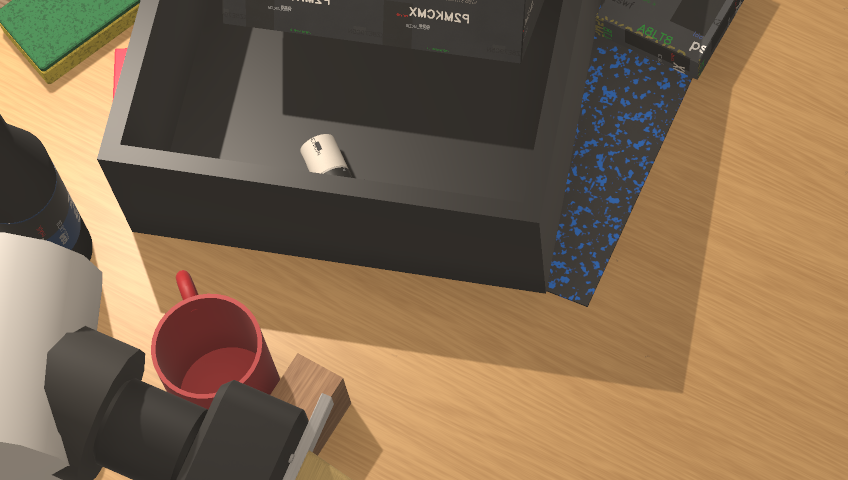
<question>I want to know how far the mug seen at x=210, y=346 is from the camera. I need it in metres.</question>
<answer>Roughly 1.62 metres.</answer>
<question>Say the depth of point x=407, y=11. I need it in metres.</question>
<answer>Roughly 1.60 metres.</answer>
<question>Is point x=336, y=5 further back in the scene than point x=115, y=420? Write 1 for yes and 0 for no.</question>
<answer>1</answer>
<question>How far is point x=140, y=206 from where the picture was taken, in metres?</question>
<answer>Roughly 1.63 metres.</answer>
